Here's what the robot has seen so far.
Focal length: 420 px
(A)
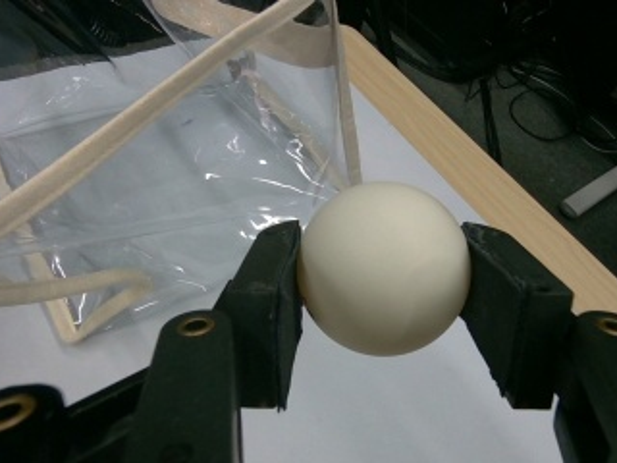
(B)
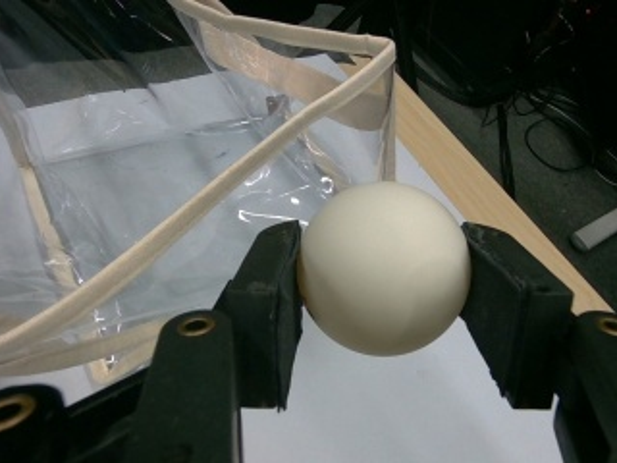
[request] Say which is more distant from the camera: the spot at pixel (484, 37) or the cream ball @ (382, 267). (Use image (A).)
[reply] The spot at pixel (484, 37)
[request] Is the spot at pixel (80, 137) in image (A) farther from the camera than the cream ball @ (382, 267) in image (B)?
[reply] Yes
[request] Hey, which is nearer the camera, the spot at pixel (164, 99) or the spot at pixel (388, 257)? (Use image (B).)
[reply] The spot at pixel (388, 257)
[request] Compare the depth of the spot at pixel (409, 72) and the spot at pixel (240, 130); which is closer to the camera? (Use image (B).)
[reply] The spot at pixel (240, 130)
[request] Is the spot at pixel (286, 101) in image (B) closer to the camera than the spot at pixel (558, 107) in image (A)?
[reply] Yes
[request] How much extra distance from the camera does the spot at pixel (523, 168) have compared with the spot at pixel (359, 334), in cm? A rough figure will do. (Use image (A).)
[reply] 126 cm
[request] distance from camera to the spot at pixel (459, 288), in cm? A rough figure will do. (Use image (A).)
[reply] 8 cm
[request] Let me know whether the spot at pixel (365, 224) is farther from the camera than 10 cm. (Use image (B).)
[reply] No
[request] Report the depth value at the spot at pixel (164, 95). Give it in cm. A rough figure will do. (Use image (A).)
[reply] 18 cm
